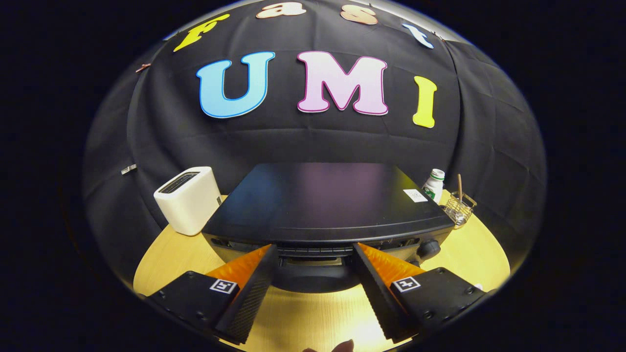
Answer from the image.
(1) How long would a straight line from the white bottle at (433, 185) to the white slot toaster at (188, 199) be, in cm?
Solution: 63.7
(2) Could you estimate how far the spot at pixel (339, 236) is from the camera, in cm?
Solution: 15.7
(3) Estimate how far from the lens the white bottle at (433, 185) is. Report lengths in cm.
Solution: 33.3
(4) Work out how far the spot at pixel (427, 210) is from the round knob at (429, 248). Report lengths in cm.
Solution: 6.2
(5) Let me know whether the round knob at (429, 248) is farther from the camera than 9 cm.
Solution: Yes
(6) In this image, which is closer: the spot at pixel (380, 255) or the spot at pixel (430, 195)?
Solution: spot at pixel (380, 255)
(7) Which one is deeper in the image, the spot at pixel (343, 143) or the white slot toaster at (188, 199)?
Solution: spot at pixel (343, 143)
